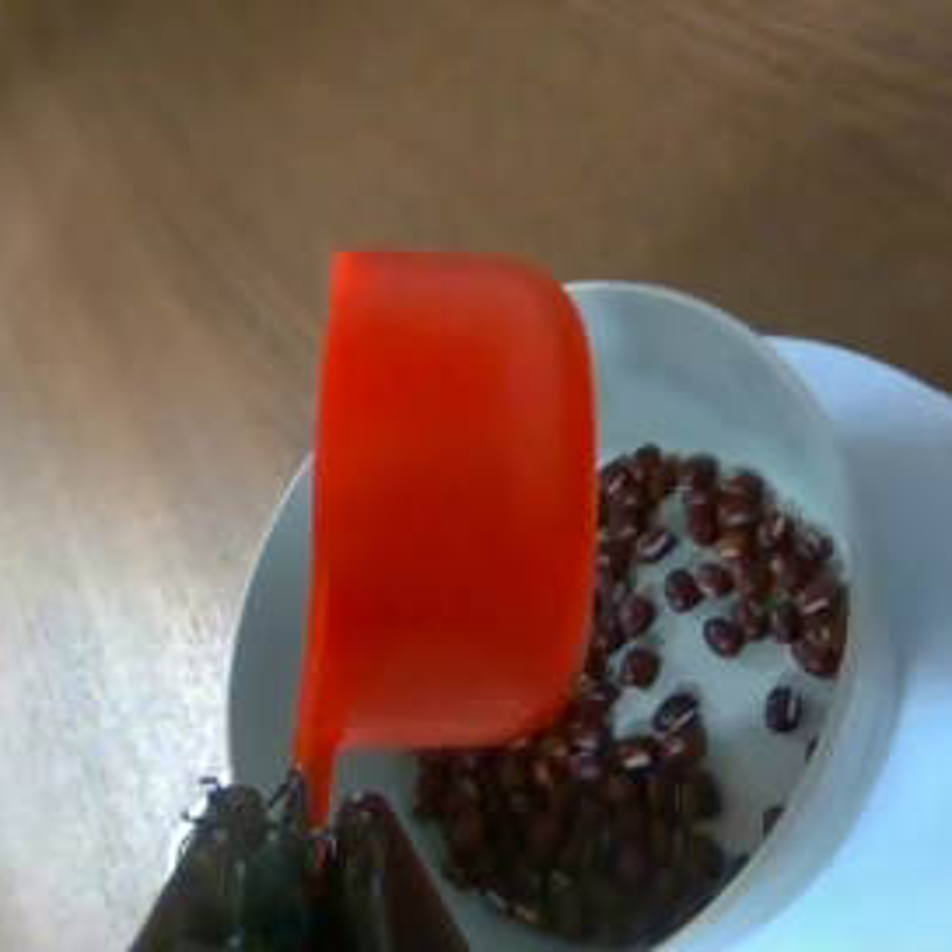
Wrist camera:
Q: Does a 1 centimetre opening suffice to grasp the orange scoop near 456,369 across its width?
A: no
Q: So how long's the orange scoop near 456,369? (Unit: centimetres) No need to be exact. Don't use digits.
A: five centimetres
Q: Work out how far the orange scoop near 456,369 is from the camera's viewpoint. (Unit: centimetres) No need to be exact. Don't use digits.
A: ten centimetres
